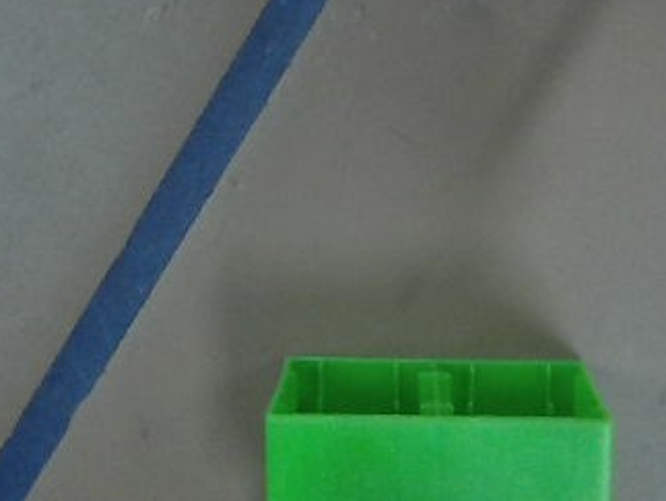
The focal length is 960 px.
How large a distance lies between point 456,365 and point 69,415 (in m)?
0.085

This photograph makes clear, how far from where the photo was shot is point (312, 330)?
205 millimetres

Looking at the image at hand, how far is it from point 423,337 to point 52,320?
79 mm

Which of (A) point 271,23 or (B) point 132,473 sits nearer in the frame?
(A) point 271,23

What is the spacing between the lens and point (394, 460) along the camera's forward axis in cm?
17.5

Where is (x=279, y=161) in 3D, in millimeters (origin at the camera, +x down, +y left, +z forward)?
(-18, 11, 197)

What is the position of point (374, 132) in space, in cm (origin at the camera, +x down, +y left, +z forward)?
(-2.4, -0.8, 19.4)

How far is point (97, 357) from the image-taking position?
21.0cm

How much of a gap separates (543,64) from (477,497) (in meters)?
0.084

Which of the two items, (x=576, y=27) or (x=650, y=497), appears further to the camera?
(x=650, y=497)

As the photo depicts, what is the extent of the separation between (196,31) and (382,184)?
4.9 cm

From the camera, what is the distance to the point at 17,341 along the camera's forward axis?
21.0 cm

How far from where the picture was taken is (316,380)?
204 mm

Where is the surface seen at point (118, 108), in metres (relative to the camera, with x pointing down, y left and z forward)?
(-0.029, 0.044, 0.197)

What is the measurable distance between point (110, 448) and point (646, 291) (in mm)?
119

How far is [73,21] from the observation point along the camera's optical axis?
194mm

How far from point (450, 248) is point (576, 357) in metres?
0.035

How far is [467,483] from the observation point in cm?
17.5

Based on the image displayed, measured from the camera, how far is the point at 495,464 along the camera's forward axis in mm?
174

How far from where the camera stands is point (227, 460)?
213 mm
